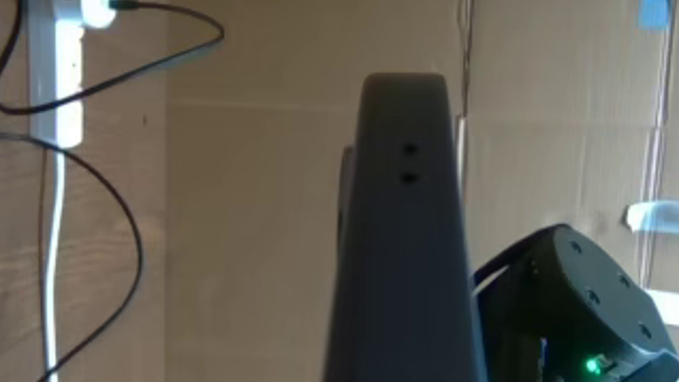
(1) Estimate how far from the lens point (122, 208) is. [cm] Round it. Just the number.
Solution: 83
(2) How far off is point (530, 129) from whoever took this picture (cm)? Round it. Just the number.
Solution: 104
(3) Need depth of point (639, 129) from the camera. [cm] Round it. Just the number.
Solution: 104
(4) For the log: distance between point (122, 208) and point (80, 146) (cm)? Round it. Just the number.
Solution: 14
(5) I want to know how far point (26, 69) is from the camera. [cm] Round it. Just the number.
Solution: 59
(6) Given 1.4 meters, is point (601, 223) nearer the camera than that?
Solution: yes
